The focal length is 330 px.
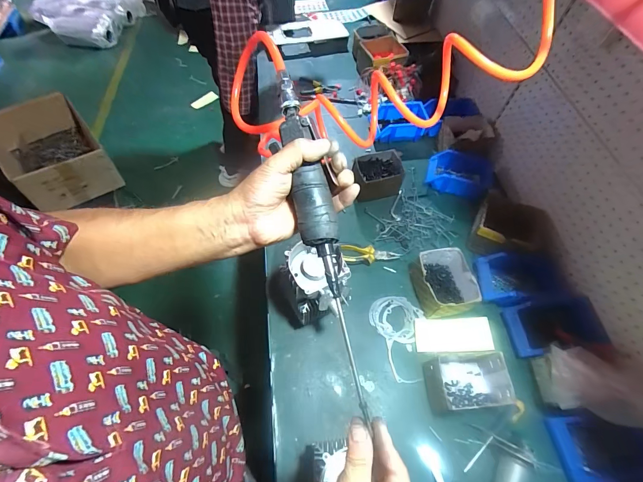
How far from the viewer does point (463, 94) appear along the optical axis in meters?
1.217

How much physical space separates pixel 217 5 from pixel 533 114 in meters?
1.018

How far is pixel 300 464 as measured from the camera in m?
0.666

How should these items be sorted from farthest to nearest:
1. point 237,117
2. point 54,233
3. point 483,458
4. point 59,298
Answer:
point 483,458 > point 237,117 > point 54,233 > point 59,298

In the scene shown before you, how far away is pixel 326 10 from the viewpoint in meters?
1.525

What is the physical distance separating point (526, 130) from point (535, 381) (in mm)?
665

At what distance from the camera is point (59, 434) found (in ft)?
0.598

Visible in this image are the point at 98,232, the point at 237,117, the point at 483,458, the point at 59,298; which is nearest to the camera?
the point at 59,298

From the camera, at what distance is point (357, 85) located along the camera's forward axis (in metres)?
1.277

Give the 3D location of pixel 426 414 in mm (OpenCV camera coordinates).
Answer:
(231, 381, 716)

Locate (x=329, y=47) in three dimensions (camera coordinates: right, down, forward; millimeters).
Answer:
(34, -848, 1430)

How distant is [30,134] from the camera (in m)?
1.245

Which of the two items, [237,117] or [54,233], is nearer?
[54,233]

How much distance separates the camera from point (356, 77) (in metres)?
1.283

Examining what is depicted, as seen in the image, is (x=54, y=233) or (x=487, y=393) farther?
(x=487, y=393)

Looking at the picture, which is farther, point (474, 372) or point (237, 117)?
point (474, 372)

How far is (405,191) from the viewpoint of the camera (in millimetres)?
1006

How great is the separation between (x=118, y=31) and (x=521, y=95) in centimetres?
256.3

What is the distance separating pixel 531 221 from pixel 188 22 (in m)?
1.259

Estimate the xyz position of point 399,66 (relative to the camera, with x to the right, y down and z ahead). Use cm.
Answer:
(29.3, -66.1, 123.5)

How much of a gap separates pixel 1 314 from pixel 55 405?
0.212 feet

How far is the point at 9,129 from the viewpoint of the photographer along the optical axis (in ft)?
4.012

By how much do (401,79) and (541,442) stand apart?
120.1 cm
